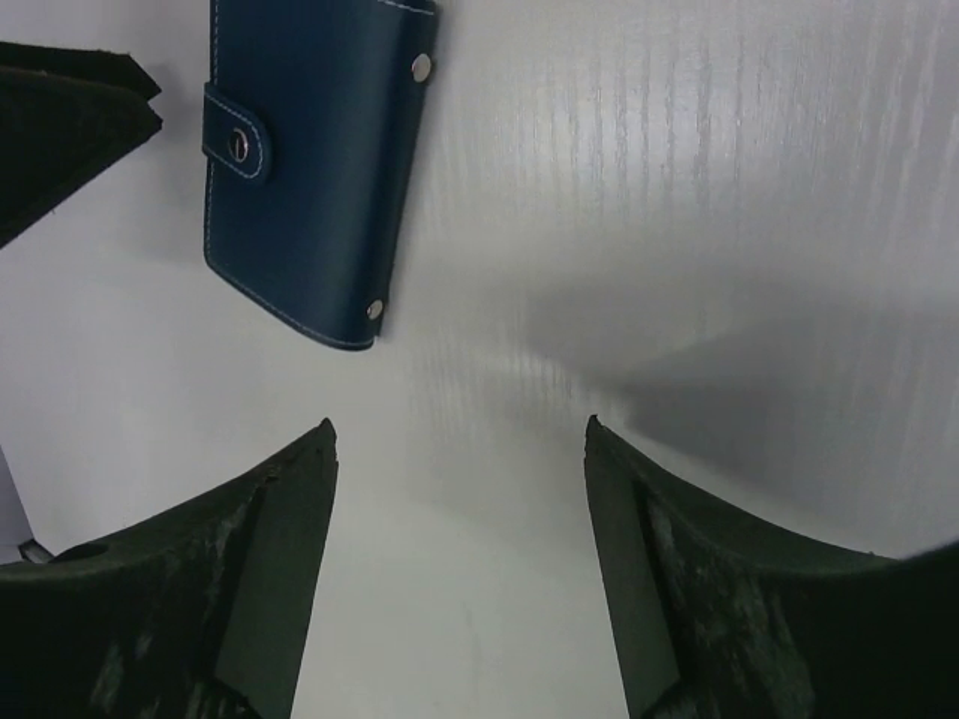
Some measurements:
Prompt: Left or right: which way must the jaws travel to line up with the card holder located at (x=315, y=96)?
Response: left

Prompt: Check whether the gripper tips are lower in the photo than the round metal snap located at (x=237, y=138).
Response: yes

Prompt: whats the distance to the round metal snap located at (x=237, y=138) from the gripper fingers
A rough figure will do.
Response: 0.12m

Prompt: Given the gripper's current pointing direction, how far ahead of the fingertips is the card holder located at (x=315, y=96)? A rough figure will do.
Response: 0.08m

